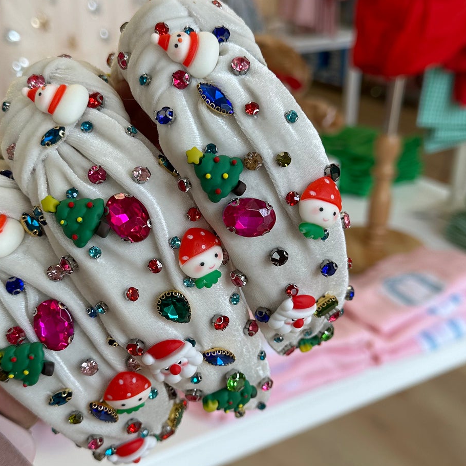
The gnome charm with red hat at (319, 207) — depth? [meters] 0.262 meters.
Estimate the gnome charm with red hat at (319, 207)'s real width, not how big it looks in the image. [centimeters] Approximately 1.3 centimeters.
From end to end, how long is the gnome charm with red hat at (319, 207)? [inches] Around 0.8 inches long.
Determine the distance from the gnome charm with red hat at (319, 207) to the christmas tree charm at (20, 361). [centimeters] 10.9 centimeters or so.
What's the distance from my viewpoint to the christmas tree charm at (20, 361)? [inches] Looks like 10.8 inches.
